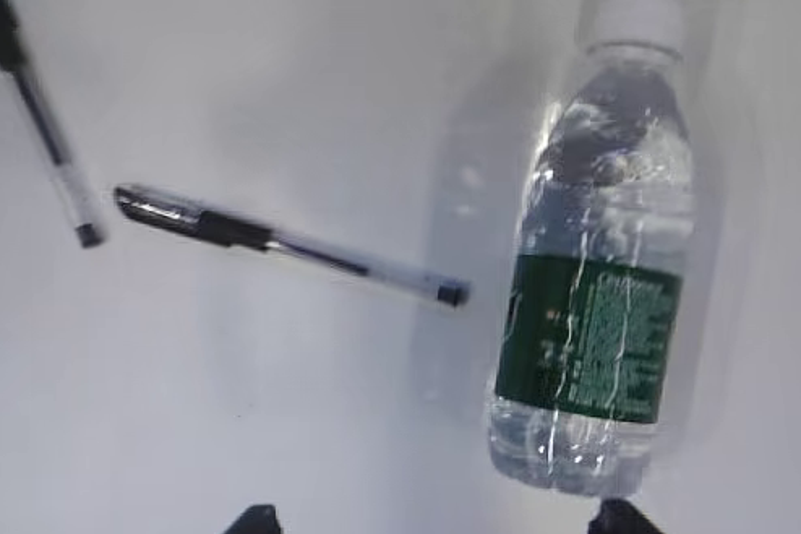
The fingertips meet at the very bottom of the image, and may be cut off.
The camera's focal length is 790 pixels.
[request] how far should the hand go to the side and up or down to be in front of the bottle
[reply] Right 6.3 centimeters, up 0.8 centimeters.
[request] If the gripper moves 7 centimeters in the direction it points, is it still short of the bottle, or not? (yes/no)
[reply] Yes.
